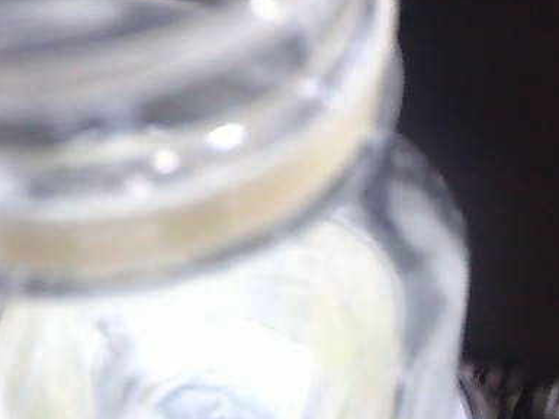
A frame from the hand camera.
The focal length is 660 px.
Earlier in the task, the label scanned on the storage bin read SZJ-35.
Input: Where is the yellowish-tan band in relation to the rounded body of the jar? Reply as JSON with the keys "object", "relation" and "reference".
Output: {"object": "yellowish-tan band", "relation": "above", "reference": "rounded body of the jar"}
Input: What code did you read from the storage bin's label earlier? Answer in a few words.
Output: It was SZJ-35.
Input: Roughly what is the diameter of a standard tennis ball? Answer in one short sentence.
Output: A standard tennis ball is about 6.7 centimetres across.
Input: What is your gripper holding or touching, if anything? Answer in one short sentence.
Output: I can't tell, because no part of my gripper can be made out in this view.
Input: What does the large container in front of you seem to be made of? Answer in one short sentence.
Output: It seems to be made of clear glass or a similar see-through material.
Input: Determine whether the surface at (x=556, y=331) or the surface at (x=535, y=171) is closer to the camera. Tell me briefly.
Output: The closer one is the surface at (x=535, y=171).
